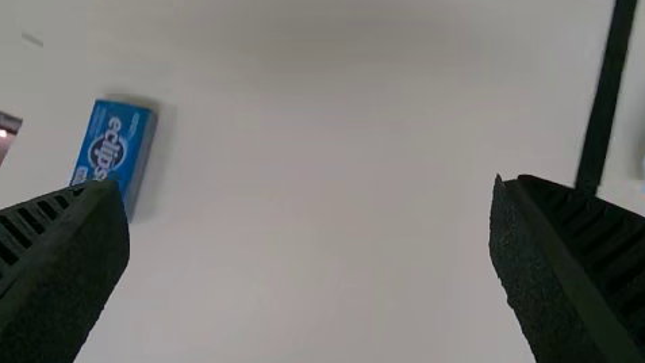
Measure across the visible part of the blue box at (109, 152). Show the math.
Actual size ≈ 4.2 cm
Edge pixels: (81, 145), (145, 163)
Size in the image = √((145 - 81)² + (163 - 145)²) = 66 px
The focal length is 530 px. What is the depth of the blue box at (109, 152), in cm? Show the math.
Depth = focal length × actual size / size in the image = 530 × 4.2 / 66 = 33.7 cm
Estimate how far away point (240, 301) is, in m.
0.349
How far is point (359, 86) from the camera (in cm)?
38.9
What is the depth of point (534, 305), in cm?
9.1
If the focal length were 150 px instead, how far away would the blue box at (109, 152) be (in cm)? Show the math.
Depth = focal length × actual size / size in the image = 150 × 4.2 / 66 = 9.5 cm
